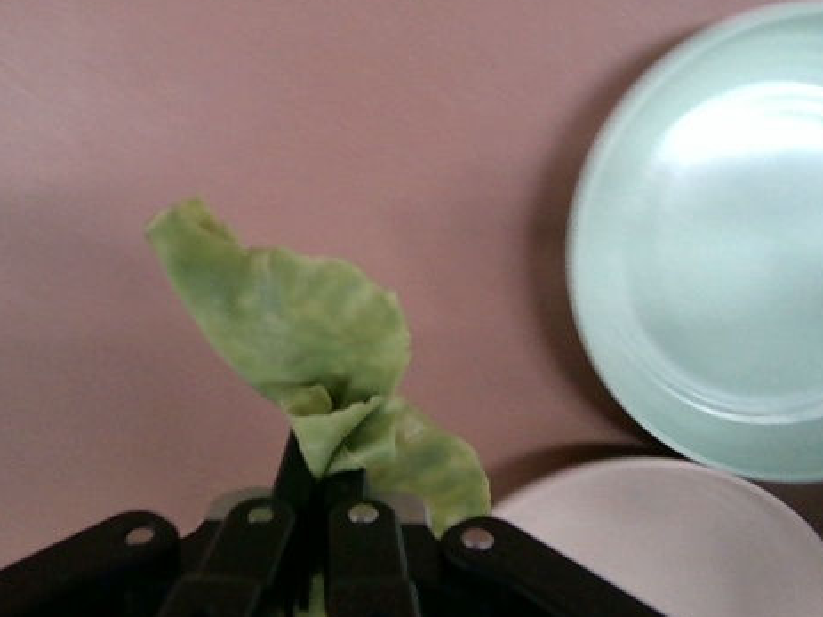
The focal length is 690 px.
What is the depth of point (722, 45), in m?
0.280
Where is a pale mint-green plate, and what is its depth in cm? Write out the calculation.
Position in the image: (751, 237)
Opposite edges: (751, 13), (751, 475)
Span in pixels = 475 - 13 = 462 px
True span: about 19.5 cm
Distance from the camera = focal length * true span / span in pixels = 690 * 19.5 / 462 = 29.1 cm
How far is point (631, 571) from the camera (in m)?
0.316
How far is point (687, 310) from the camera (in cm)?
30.3
